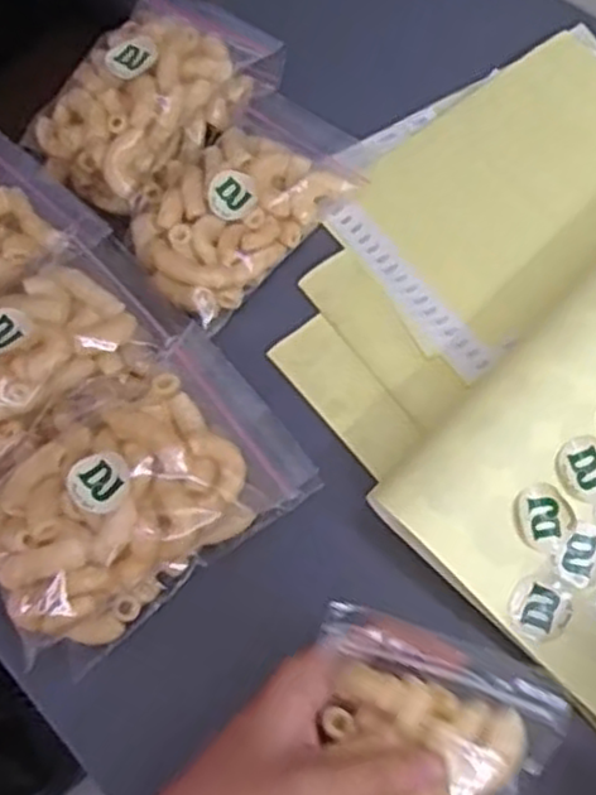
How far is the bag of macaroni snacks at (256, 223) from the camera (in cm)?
48.2
